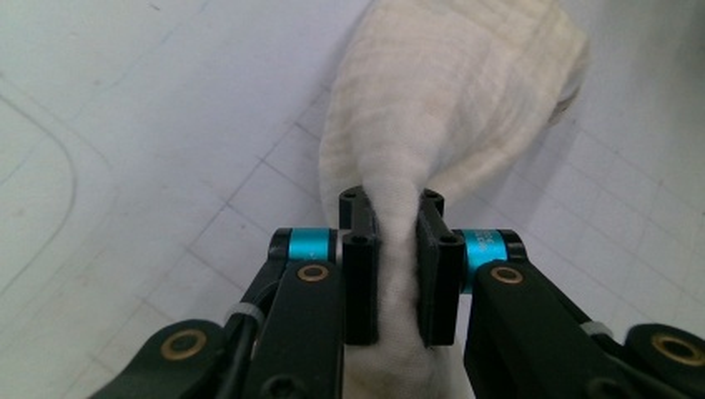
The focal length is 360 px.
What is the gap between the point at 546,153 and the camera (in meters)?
0.156

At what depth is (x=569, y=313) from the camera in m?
0.065

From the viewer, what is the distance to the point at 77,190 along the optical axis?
0.116 metres

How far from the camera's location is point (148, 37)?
0.135 m

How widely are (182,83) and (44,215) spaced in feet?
0.204

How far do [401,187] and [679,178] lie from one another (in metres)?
0.160

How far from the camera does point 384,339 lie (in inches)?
3.23

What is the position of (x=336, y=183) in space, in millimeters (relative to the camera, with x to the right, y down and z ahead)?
(-5, -5, 107)

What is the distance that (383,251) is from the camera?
0.286 ft

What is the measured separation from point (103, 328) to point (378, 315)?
0.085 metres

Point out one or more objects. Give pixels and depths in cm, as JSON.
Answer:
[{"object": "cloth", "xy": [449, 92], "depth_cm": 9.8}]

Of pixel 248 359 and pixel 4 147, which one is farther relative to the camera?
pixel 4 147

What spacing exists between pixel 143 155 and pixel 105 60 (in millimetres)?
40

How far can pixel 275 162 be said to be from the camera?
0.132 metres

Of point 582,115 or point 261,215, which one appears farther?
point 582,115

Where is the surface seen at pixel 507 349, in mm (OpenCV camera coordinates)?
(25, 24, 57)

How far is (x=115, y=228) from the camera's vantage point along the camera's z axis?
0.379 ft
